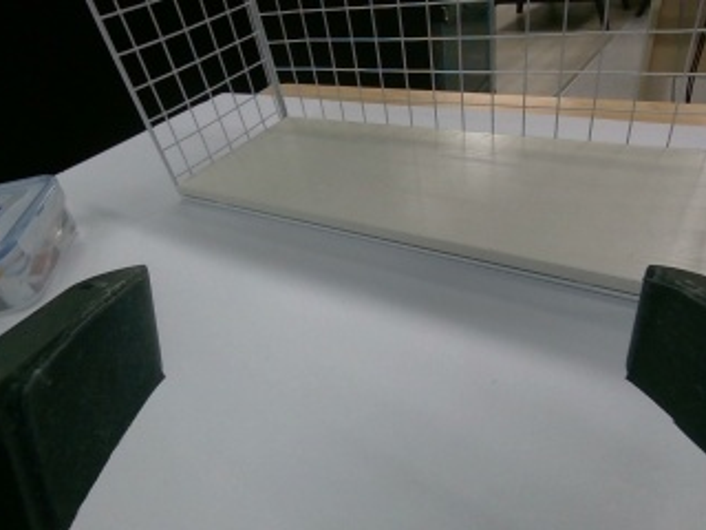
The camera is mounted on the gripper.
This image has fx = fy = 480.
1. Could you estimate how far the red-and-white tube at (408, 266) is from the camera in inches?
I don't see the red-and-white tube anywhere in the frame.
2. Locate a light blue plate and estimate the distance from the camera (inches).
No light blue plate in view, so I can't say.
3. Range to pixel (219, 217) in inches?
About 15.7 inches.
